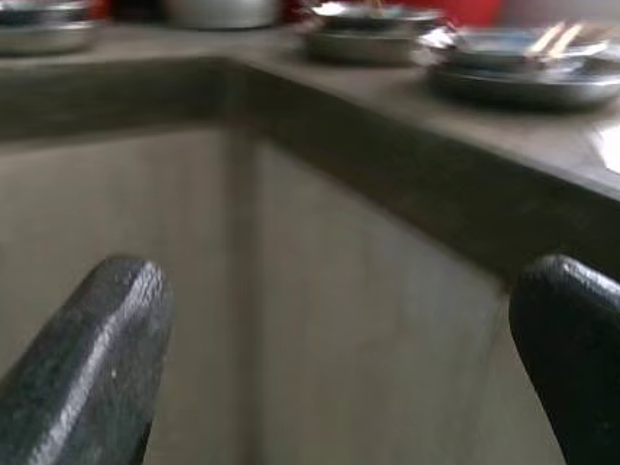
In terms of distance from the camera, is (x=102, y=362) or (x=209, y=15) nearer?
(x=102, y=362)

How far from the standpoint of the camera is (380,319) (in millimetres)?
548

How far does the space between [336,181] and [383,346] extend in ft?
0.53

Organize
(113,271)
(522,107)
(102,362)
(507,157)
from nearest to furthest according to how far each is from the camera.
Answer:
(102,362), (113,271), (507,157), (522,107)

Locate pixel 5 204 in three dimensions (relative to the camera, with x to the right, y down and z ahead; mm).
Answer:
(-324, -29, 615)

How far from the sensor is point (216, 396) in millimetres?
892

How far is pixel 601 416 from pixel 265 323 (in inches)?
29.30

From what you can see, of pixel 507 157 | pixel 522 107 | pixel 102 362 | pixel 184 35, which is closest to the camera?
pixel 102 362

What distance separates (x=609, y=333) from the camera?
0.252 feet

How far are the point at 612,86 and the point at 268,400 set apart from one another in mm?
622

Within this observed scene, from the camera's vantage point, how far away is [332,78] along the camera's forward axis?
1.809 feet

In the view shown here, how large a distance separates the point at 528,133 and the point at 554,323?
0.34m

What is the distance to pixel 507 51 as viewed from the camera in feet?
1.41

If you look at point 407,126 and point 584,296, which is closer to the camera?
point 584,296

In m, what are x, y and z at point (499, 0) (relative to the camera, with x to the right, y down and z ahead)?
(0.287, -0.352, 0.901)

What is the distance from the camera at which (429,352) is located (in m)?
0.49

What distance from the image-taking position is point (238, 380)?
0.90 m

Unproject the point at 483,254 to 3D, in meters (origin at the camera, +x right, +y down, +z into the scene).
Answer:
(0.115, 0.014, 0.395)

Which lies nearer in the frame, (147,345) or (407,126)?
(147,345)

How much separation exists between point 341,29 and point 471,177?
307 millimetres

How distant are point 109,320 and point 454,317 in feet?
1.34

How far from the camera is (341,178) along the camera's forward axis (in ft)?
1.72

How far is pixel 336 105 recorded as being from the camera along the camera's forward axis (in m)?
0.50
